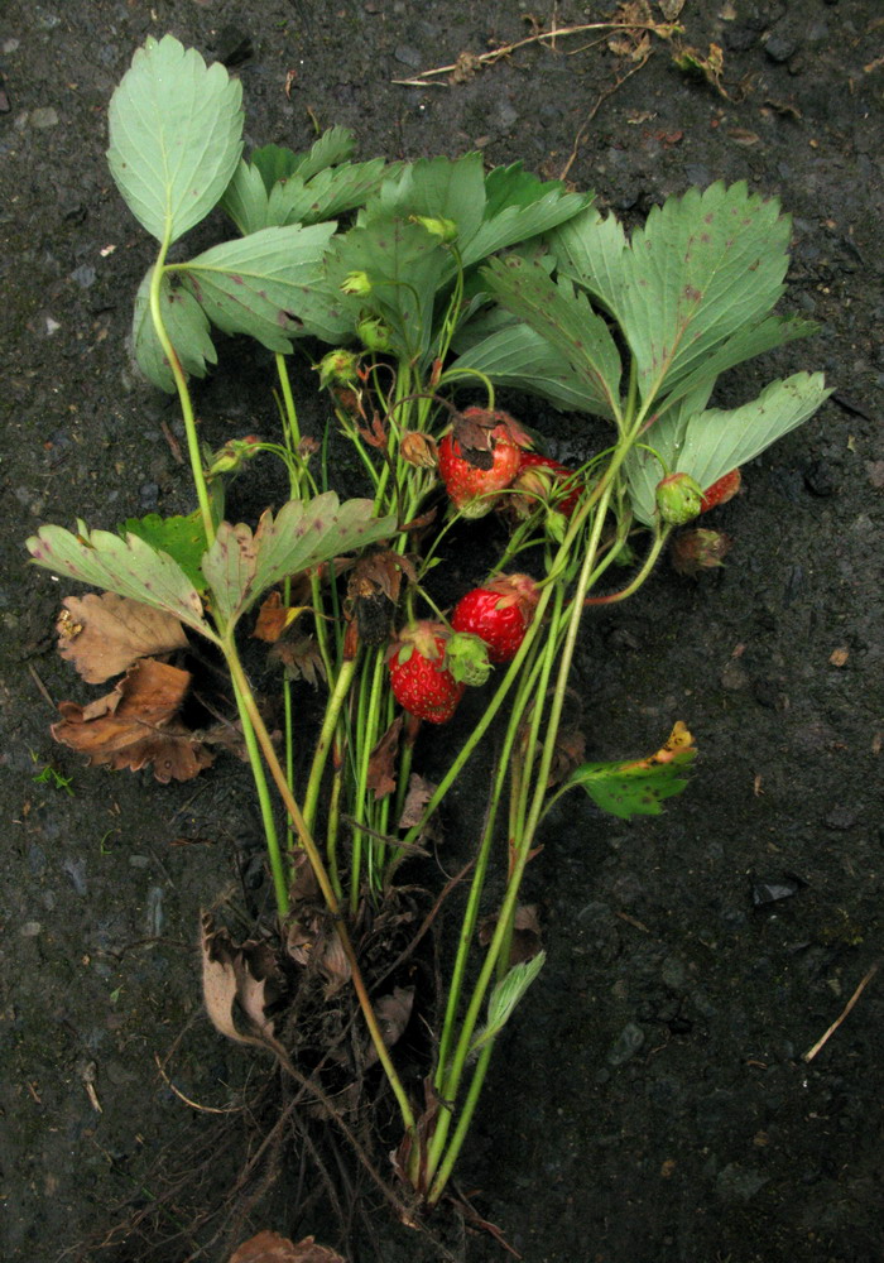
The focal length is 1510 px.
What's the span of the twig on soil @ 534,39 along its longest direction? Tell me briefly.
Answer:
I make the twig on soil @ 534,39 about 6.6 cm.
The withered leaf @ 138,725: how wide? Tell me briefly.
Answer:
Approximately 2.4 cm.
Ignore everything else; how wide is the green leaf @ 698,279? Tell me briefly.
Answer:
I'd say 3.0 cm.
